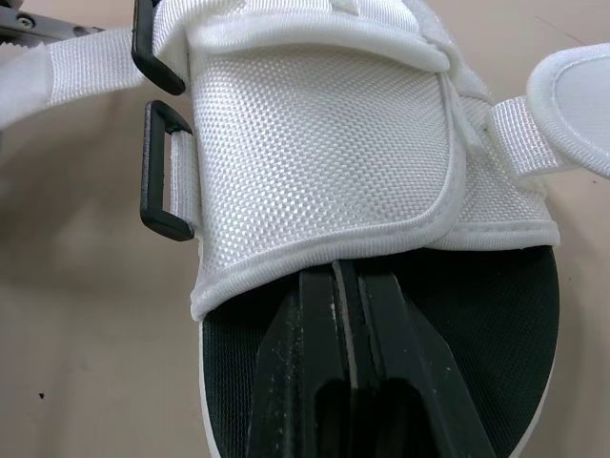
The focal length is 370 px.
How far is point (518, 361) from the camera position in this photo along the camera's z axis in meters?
0.09

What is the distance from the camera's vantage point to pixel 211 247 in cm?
8.5

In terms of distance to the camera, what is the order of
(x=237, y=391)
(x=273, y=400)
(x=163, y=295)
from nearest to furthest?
(x=273, y=400) < (x=237, y=391) < (x=163, y=295)

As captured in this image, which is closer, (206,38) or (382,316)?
(382,316)

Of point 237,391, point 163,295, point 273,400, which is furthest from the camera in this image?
point 163,295

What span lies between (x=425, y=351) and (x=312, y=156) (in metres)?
0.05

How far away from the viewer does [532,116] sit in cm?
10.0

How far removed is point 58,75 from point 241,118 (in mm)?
66

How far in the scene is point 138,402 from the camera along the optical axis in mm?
99

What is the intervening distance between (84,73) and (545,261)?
5.80 inches

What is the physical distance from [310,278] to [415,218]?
0.083 feet

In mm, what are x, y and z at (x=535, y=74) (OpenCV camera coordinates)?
(61, -42, 99)

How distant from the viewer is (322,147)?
0.278 ft

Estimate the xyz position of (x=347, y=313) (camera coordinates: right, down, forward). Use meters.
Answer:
(0.007, 0.014, 0.066)

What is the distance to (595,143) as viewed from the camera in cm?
9.1

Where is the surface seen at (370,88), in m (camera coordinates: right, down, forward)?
(0.016, -0.036, 0.095)

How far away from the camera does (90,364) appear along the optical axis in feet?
0.34

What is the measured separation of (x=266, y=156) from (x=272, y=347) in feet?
0.14

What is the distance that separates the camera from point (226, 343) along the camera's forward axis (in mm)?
93

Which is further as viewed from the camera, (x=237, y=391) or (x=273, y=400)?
(x=237, y=391)

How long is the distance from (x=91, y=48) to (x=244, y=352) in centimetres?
10.3

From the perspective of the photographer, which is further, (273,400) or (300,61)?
(300,61)

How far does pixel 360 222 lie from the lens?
7.8cm
